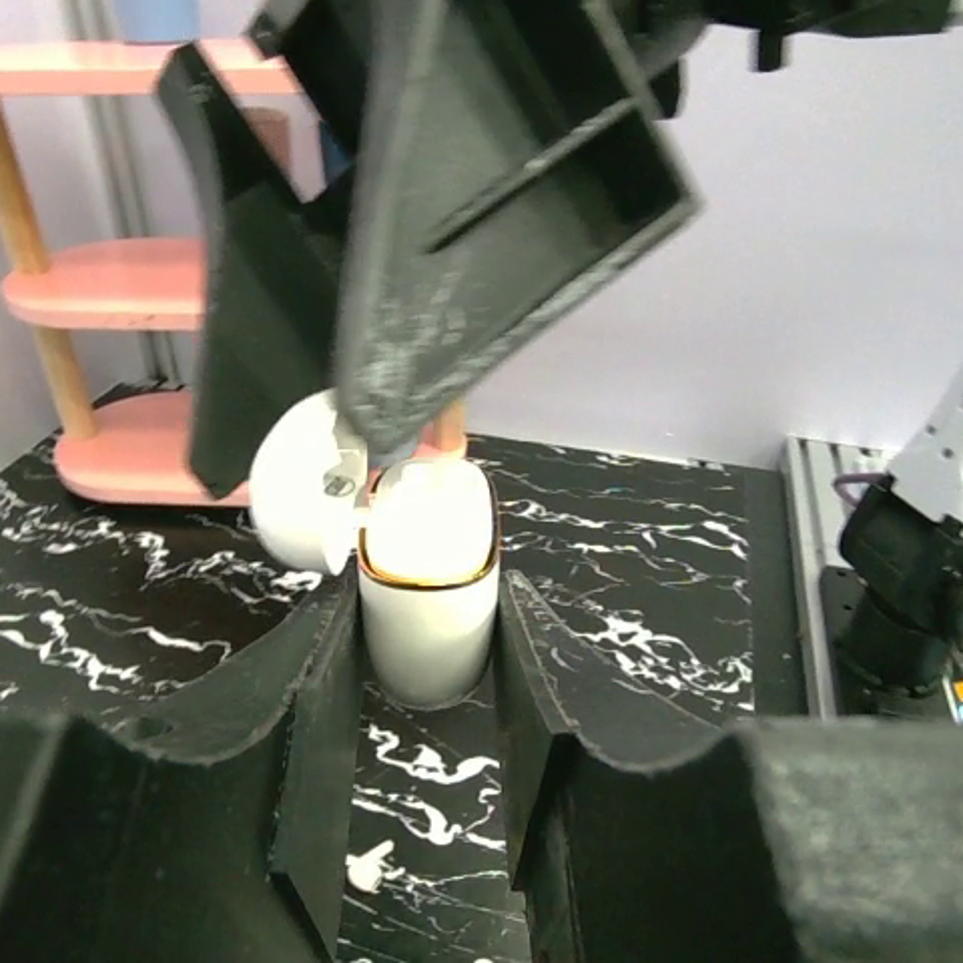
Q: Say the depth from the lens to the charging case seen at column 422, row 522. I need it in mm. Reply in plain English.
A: The distance between the camera and the charging case comes out to 117 mm.
